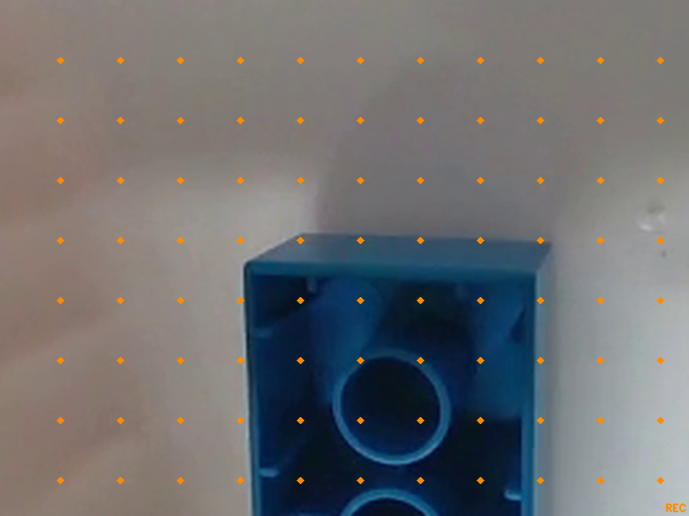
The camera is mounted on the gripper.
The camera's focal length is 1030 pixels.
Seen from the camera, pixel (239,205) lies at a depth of 13.4 cm.
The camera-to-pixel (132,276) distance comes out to 13.7 cm.
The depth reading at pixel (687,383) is 12.4 cm.
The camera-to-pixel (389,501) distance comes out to 12.1 cm.
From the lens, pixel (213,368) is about 13.9 cm away.
